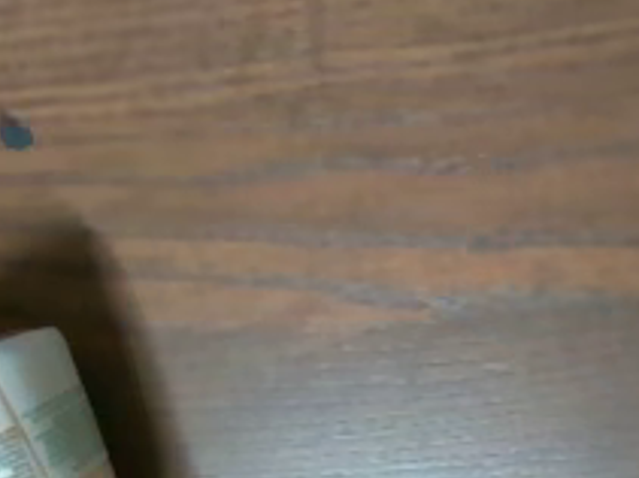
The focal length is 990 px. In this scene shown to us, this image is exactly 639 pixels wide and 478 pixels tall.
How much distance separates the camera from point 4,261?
357 millimetres

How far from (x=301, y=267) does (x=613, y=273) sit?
4.00 inches

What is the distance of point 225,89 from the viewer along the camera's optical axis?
0.34m

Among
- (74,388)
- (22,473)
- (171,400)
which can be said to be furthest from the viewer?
(171,400)

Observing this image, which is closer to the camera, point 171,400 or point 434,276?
point 434,276

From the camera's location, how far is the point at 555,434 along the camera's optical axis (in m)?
0.31

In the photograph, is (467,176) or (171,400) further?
(171,400)

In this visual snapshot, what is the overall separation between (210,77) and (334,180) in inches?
2.16

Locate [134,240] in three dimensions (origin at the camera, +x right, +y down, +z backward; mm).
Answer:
(-62, 1, -344)

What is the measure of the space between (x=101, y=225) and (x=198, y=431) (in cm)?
7.8

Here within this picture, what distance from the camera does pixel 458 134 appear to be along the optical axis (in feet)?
1.03

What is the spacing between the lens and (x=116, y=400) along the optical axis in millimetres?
347

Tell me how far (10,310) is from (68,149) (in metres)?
0.06

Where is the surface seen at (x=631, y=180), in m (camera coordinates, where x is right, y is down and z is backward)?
(0.098, -0.019, -0.302)

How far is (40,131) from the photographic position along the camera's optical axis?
1.155 ft

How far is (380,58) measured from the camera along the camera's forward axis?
0.32 m

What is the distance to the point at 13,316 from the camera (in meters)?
0.36

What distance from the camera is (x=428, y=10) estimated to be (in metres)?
0.32

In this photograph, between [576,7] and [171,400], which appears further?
[171,400]

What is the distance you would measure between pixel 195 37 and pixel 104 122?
0.04 meters

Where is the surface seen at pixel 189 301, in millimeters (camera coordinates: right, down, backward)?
(-43, 21, -340)

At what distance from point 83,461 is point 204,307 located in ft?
0.21

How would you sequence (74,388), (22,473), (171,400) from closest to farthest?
(22,473), (74,388), (171,400)
